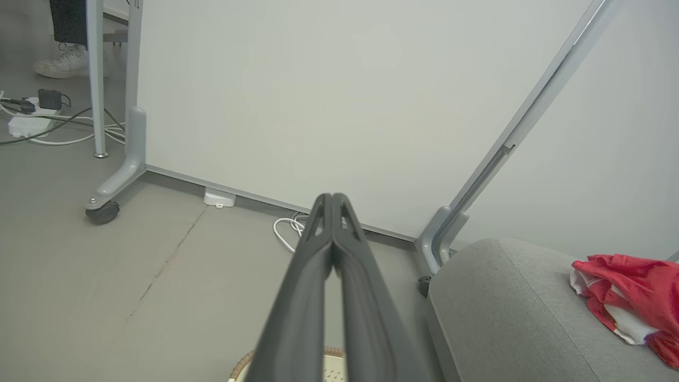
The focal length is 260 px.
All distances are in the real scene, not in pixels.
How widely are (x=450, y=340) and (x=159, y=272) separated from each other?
26.06 inches

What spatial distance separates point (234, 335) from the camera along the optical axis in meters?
0.523

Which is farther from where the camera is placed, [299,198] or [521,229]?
[521,229]

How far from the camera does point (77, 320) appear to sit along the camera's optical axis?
43.8cm

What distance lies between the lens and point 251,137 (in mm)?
710

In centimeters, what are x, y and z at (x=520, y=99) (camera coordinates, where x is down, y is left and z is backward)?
(-22.8, -48.8, -69.0)

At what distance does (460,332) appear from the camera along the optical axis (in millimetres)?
532

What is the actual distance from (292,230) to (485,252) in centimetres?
55.4

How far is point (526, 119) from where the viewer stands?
721 millimetres

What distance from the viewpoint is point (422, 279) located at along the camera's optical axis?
835mm

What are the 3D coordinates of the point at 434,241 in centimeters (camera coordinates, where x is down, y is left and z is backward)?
(21.2, -34.3, -94.5)

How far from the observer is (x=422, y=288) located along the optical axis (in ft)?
2.716

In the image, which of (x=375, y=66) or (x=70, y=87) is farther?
(x=70, y=87)

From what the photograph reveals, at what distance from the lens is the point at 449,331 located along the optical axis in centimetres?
56.2

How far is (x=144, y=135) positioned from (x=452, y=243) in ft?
3.447

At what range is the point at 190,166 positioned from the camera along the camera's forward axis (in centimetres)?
74.6

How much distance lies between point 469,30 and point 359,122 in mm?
335

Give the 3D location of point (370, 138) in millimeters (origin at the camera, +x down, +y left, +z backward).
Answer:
(-126, -85, -729)

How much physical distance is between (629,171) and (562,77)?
472 mm

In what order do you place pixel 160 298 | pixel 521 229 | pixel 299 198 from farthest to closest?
pixel 521 229
pixel 299 198
pixel 160 298

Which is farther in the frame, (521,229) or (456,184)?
(521,229)

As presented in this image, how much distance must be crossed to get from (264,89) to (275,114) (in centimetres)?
6.5

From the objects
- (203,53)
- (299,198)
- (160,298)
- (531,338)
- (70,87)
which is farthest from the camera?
(70,87)
